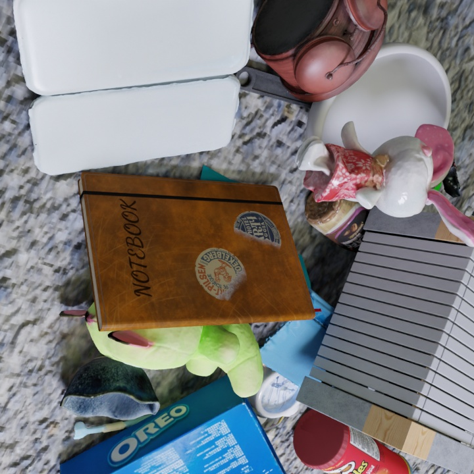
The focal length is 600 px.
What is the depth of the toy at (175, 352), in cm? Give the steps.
Opposite edges: (60, 315), (257, 342)
Physical span ≈ 21.1 cm
Span in pixels = sqrt((257 - 60)^2 + (342 - 315)^2) = 199 px
Depth = focal length * physical span / span in pixels = 600 * 21.1 / 199 = 63.6 cm
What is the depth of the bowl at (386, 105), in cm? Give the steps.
Opposite edges: (306, 126), (448, 79)
Physical span ≈ 16.8 cm
Span in pixels = sqrt((448 - 306)^2 + (126 - 79)^2) = 150 px
Depth = focal length * physical span / span in pixels = 600 * 16.8 / 150 = 67.2 cm
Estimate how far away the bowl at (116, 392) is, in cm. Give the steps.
Opposite edges: (63, 394), (159, 403)
Physical span ≈ 10.7 cm
Span in pixels = sqrt((159 - 63)^2 + (403 - 394)^2) = 96 px
Depth = focal length * physical span / span in pixels = 600 * 10.7 / 96 = 66.9 cm
